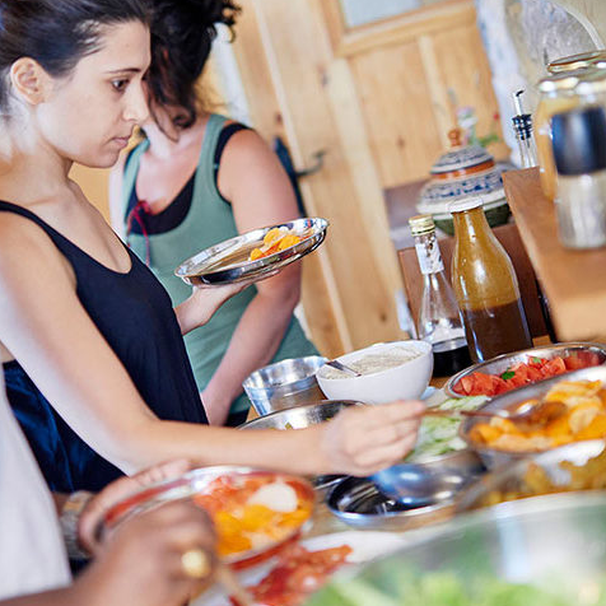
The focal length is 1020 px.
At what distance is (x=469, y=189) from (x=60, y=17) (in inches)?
38.1

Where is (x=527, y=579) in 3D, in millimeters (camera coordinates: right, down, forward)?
(201, 247, 922)

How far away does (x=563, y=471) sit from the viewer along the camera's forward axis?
1.06 meters

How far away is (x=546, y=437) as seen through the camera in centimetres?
122

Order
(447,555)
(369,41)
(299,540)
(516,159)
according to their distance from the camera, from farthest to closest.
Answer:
1. (369,41)
2. (516,159)
3. (299,540)
4. (447,555)

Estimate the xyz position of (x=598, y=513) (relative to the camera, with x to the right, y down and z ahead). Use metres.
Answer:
(0.26, 0.19, 0.91)

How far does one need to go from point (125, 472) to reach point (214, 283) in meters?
0.52

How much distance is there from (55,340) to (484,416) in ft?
1.92

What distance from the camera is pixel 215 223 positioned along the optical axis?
8.35ft

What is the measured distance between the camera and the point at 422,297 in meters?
1.98

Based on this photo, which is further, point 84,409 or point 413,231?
point 413,231

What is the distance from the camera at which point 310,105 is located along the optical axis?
3753mm

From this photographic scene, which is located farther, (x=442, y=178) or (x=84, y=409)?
(x=442, y=178)

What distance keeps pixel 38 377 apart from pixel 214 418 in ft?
3.71

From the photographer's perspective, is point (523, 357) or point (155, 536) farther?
point (523, 357)

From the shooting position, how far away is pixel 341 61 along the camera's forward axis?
3697mm

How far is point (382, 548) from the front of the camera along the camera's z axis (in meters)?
1.18

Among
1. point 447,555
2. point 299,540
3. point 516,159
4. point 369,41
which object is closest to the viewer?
point 447,555

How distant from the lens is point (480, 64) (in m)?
3.65

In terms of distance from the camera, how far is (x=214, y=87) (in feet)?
13.0

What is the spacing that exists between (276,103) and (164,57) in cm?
131

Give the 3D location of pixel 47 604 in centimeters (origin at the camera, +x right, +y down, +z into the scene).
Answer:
(-24, 28, 95)

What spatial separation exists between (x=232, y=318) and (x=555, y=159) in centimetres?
168
